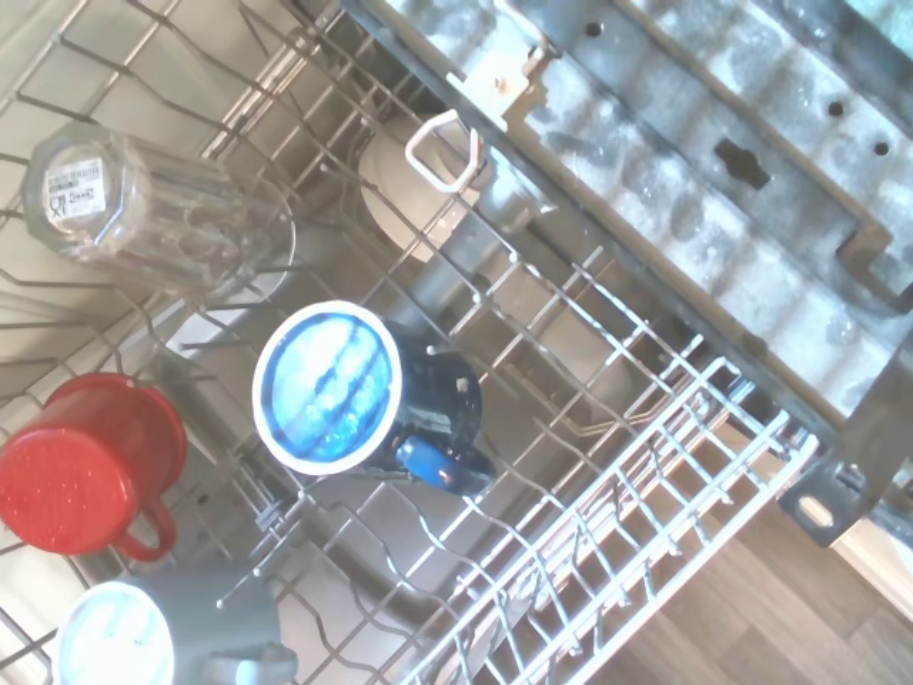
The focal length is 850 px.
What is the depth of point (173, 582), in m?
0.455
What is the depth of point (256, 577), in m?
0.504
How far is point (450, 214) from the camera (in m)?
0.530
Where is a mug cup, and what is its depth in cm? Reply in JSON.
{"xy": [93, 463], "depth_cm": 47.3}
